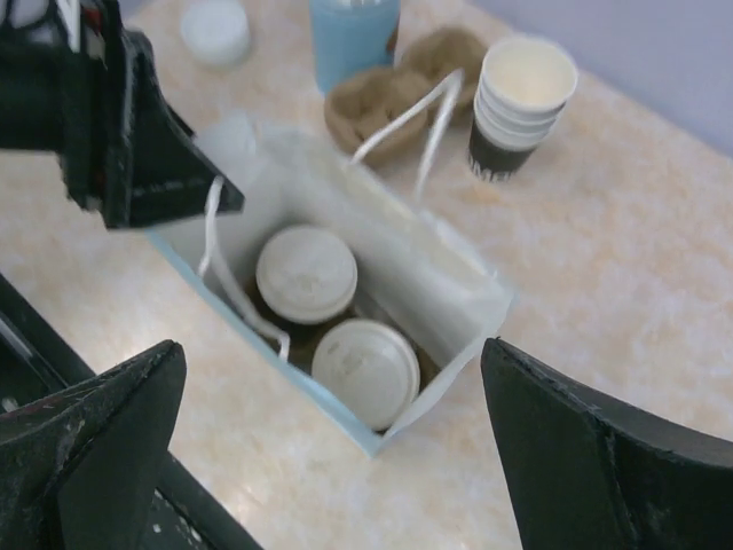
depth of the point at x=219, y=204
299 millimeters

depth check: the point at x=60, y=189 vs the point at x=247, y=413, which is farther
the point at x=60, y=189

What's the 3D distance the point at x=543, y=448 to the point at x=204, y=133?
301 millimeters

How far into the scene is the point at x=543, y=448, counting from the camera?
105 millimeters

